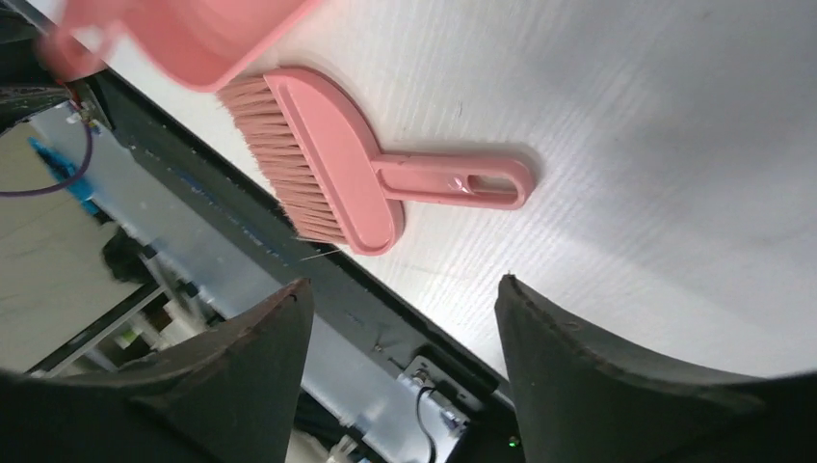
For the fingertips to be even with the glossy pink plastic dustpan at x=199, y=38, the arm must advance 14.9 cm.
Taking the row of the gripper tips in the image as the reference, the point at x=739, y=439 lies below it.
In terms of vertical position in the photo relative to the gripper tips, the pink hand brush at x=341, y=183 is further up.
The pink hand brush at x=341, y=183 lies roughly 10.8 cm from the fingertips.
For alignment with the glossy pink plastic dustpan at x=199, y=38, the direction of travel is left.
